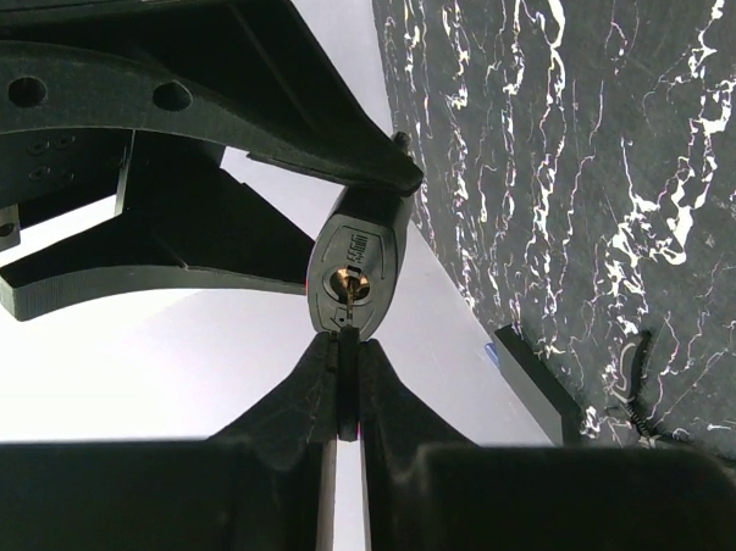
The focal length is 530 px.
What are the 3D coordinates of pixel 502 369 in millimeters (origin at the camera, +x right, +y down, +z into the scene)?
(199, 140, 787)

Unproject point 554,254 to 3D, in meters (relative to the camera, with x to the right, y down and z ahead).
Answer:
(0.180, -0.021, 0.514)

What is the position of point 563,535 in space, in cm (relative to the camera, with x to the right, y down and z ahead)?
(1.1, 1.5, 3.1)

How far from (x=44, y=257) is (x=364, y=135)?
0.112m

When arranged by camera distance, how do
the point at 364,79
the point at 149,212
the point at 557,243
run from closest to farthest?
the point at 149,212, the point at 557,243, the point at 364,79

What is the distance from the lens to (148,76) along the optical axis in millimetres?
128

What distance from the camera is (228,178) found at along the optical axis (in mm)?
224

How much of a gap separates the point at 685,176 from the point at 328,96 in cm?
24.3

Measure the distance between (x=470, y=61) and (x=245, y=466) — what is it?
1.721ft

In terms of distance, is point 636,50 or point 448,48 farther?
point 448,48

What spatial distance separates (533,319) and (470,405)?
23.7cm

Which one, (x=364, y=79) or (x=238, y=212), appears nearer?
(x=238, y=212)

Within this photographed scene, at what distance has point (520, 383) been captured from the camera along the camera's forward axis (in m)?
0.721

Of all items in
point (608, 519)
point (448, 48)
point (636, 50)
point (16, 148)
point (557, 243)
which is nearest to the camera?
point (608, 519)

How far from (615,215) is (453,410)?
19.74 inches

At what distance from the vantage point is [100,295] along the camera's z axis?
186 millimetres

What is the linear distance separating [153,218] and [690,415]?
417 millimetres

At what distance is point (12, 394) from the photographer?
0.955m

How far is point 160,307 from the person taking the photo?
100.2 centimetres

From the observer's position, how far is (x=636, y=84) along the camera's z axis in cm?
31.5

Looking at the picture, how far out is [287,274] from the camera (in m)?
0.202

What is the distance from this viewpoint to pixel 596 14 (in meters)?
0.320

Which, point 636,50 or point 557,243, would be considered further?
point 557,243
